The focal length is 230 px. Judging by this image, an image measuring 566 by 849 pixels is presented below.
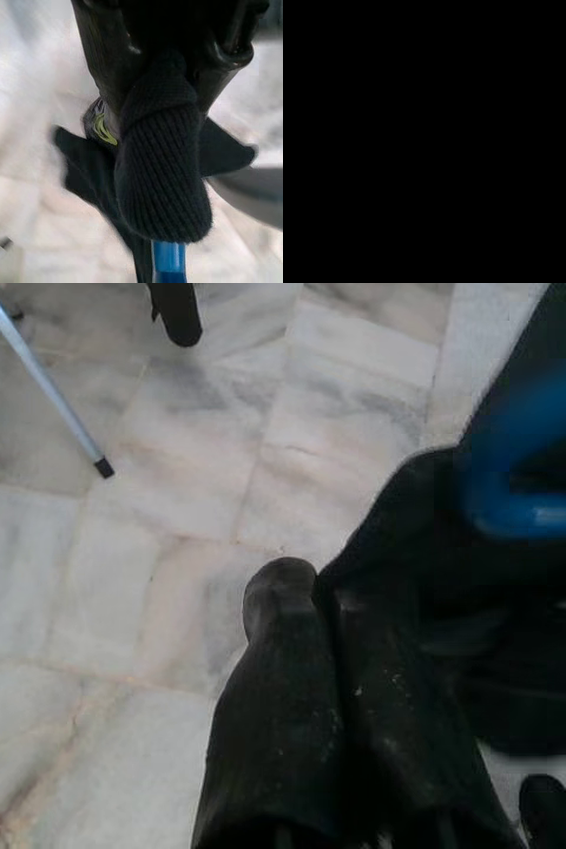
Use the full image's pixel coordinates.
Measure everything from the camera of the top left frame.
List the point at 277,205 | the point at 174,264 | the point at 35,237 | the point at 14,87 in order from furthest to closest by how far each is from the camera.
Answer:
the point at 35,237 > the point at 14,87 > the point at 277,205 > the point at 174,264

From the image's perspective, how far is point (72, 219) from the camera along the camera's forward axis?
33.81 inches

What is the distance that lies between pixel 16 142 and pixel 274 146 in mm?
914

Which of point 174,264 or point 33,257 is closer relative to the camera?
point 174,264

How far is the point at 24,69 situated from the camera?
0.686 meters

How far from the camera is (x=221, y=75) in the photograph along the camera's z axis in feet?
0.221

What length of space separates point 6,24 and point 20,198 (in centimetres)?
54.0

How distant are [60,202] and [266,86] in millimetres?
836

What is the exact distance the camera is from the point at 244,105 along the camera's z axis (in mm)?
833

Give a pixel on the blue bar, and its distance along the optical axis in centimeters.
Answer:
(169,263), 9.0 centimeters

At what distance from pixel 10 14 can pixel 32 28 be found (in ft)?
0.188

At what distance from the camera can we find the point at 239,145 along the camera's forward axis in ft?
0.792

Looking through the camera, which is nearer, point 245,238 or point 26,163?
point 26,163

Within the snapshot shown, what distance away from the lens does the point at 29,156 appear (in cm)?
77.1

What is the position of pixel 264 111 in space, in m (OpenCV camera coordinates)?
(0.448, -0.111, 0.845)

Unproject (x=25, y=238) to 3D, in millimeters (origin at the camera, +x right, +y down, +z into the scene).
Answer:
(-419, 351, 851)

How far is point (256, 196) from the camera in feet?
0.985

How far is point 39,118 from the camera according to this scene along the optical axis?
0.733m
